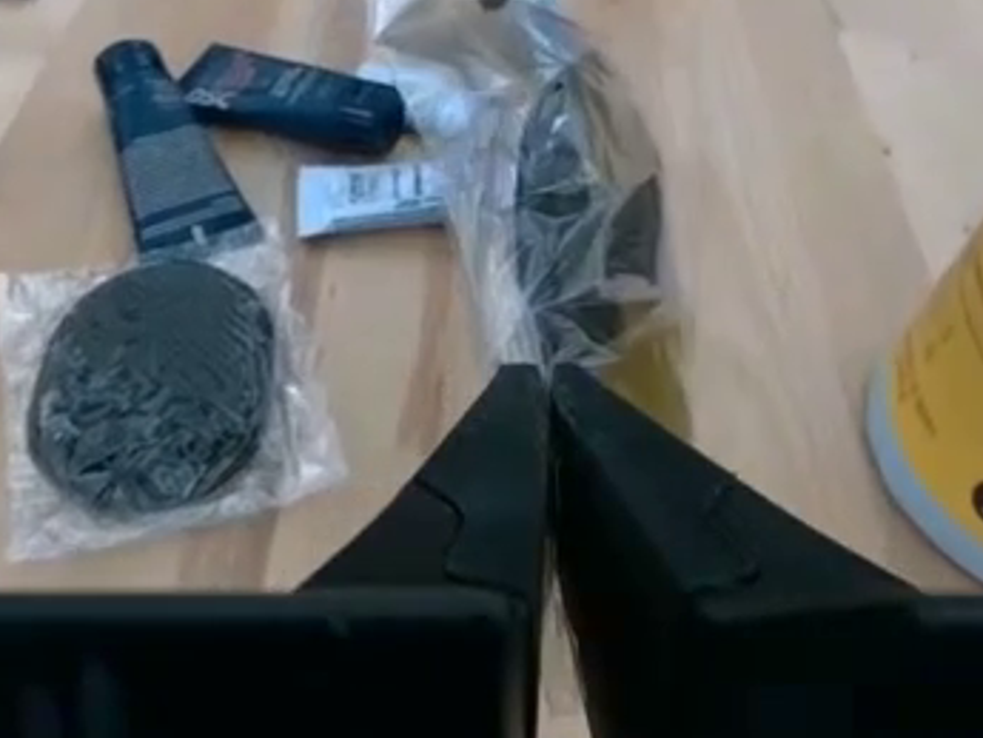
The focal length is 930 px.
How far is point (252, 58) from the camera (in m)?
0.401
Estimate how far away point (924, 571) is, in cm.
28.0
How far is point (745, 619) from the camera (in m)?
0.051
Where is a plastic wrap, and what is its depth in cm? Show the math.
Location: (223, 463)
Edges: (5, 419), (312, 370)
Span in the image = √((312 - 5)² + (419 - 370)²) = 311 px
Actual span ≈ 9.7 cm
Distance = focal length · actual span / span in the image = 930 · 9.7 / 311 = 29.0 cm
